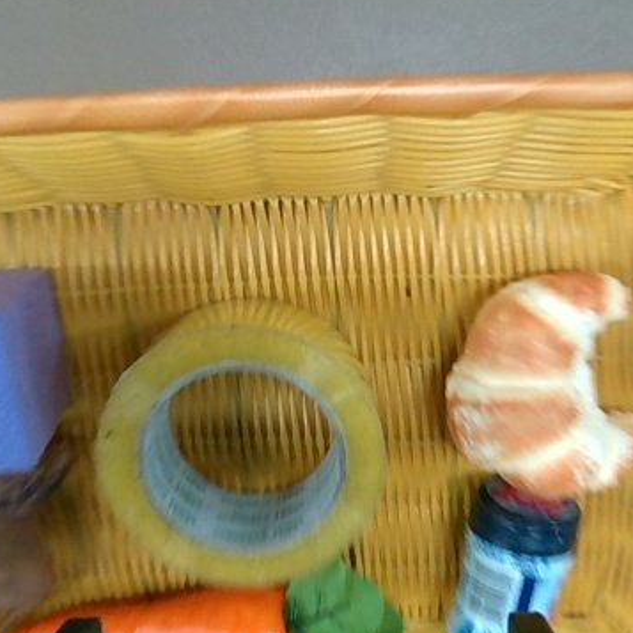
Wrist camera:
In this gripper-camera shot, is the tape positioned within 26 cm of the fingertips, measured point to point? yep
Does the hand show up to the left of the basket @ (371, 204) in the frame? yep
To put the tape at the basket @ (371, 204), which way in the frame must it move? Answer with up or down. up
